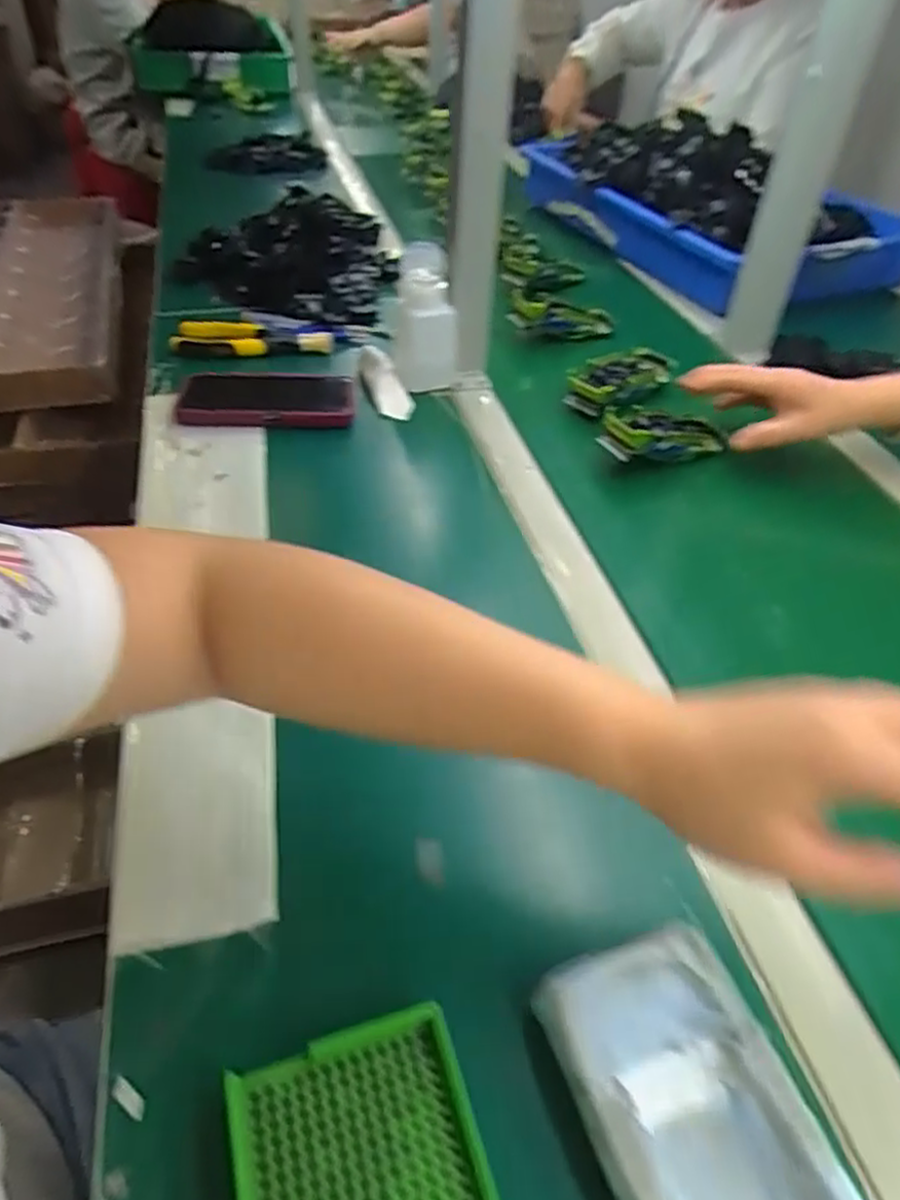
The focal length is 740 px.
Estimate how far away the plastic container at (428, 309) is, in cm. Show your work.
Edges: (425, 241), (425, 393)
True span across the line of sight ≈ 16.0 cm
Span in the image = 393 - 241 = 152 px
Depth = focal length × true span / span in the image = 740 × 16.0 / 152 = 77.9 cm
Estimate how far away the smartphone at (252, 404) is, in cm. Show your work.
Edges: (177, 399), (353, 402)
True span across the line of sight ≈ 17.4 cm
Span in the image = √((353 - 177)² + (402 - 399)²) = 176 px
Depth = focal length × true span / span in the image = 740 × 17.4 / 176 = 73.2 cm
